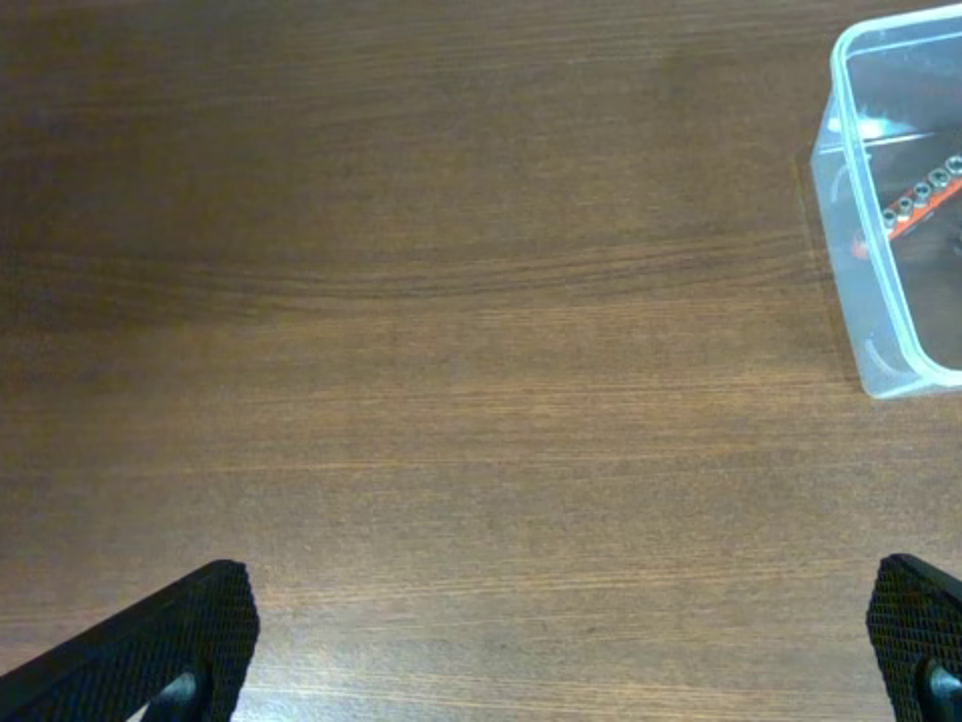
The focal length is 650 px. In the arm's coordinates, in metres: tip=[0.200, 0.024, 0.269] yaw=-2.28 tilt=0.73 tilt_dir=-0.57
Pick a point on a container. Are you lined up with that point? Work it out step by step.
Container: at (946, 67)
Going straight down, the gripper lands at: (626, 557)
Error right in the picture ≈ 0.178 m
Error up in the picture ≈ 0.253 m
Picture right, in the arm's axes = (cos(yaw), sin(yaw)) = (cos(-2.28), sin(-2.28)) = (-0.651, -0.759)
Picture up, in the arm's axes = (-sin(yaw), cos(yaw)) = (0.759, -0.651)
Move = error right · picture right + error up · picture up = 0.178 · (-0.651, -0.759) + 0.253 · (0.759, -0.651) = (0.076, -0.300) m
New position = tip + move = (0.200, 0.024) + (0.076, -0.300) = (0.276, -0.276) m
Length of the move = √(0.076² + (-0.300)²) = 0.309 m
Lined up (within 0.02 m)? 0.309 ≥ 0.02, so no
